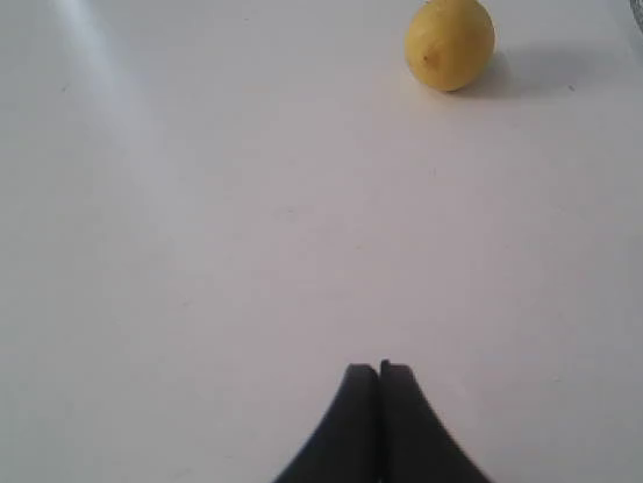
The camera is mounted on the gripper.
Say whether the lemon is less than 6.3 inches from the pincer tips. (Y/N) N.
